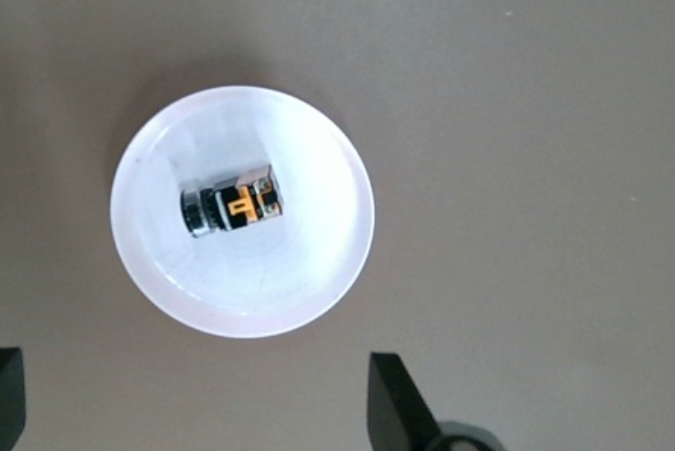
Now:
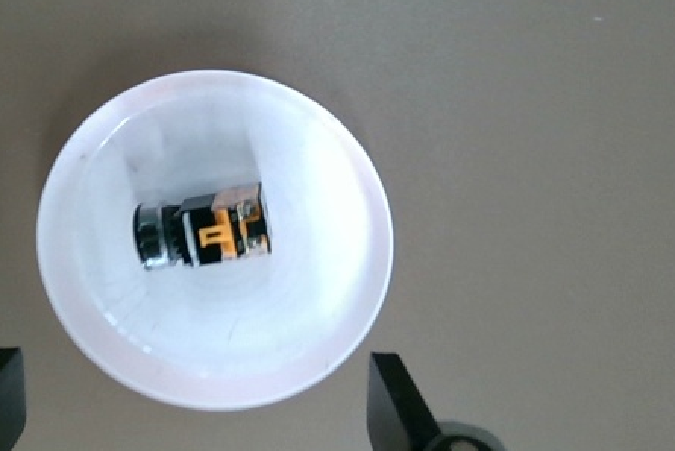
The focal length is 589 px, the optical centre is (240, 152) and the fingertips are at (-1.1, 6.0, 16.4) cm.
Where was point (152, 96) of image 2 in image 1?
[183, 110]
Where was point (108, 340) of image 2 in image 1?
[171, 295]
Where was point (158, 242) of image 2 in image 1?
[200, 216]
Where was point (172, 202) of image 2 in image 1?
[206, 186]
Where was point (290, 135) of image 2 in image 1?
[288, 128]
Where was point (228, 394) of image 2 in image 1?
[264, 325]
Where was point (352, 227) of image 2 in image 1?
[344, 192]
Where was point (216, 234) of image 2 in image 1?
[241, 205]
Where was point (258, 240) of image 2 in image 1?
[272, 206]
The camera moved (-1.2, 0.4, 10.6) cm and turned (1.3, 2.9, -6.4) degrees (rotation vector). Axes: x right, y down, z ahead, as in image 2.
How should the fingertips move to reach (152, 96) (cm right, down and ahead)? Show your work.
In image 1: (183, 110)
Lens distortion: small, but the parallax is too slight for a reliable depth
Depth by eye ≈ 29.9 cm
Right of the camera = (x − centre x) × depth ÷ focal length = (152 − 240) × 29.9 ÷ 589 = -4.5 cm
Down from the camera = (y − centre y) × depth ÷ focal length = (96 − 152) × 29.9 ÷ 589 = -2.8 cm
Offset = (right, down, depth) − fingertips = (-4.5, -2.8, 29.9) − (-1.1, 6.0, 16.4) = (-3.4, -8.8, 13.5) cm
Between the fingers? no
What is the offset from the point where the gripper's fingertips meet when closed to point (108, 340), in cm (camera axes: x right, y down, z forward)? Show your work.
In image 1: (171, 295)
Lens distortion: small
Without the rotation = (171, 295) rotated by (-1.3, -2.9, 6.4) degrees = (124, 300)
Parallax in y = 300 − 340 = -40 px
Pixels from centre = 300 − 152 = 148 px
Depth = (focal length × move down − pixels from centre × move ahead) ÷ parallax = (589 × 0.4 − 148 × 10.6) ÷ (-40) = (235.6 − 1568.8) ÷ (-40) = -1333.2 ÷ (-40) = 33.3 cm
Right of the camera = (x − centre x) × depth ÷ focal length = (108 − 240) × 33.3 ÷ 589 = -7.5 cm
Down from the camera = (y − centre y) × depth ÷ focal length = (340 − 152) × 33.3 ÷ 589 = 10.6 cm
Offset = (right, down, depth) − fingertips = (-7.5, 10.6, 33.3) − (-1.1, 6.0, 16.4) = (-6.4, 4.6, 16.9) cm
Between the fingers? no
